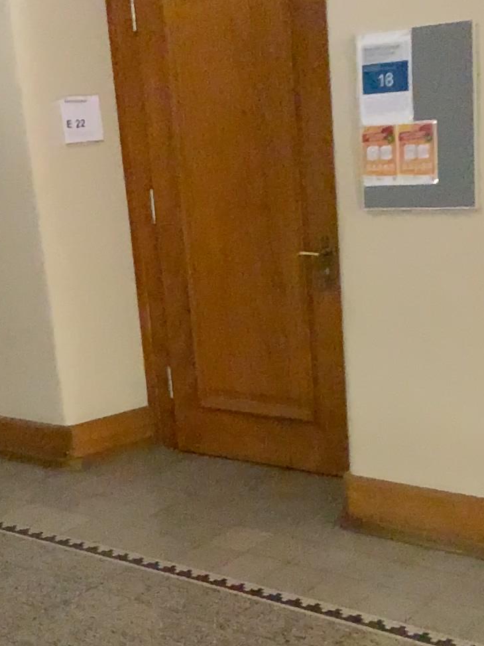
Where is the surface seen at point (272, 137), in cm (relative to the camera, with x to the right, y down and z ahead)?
(13, -79, 458)

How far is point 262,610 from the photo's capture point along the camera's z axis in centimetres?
344

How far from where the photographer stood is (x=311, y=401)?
185 inches

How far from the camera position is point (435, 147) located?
3.54 meters

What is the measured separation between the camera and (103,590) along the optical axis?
12.1 ft

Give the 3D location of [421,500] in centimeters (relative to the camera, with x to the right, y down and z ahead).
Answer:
(66, 66, 385)

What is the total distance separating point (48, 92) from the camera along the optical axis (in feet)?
16.1

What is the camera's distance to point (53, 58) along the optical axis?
16.0ft

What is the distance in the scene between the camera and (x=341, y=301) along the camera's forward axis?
12.9 ft

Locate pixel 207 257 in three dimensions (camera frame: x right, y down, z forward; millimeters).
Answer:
(-159, -305, 4941)

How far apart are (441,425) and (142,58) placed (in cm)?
228

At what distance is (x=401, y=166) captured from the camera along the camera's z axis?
3.64 meters

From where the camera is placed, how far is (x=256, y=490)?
4594 millimetres
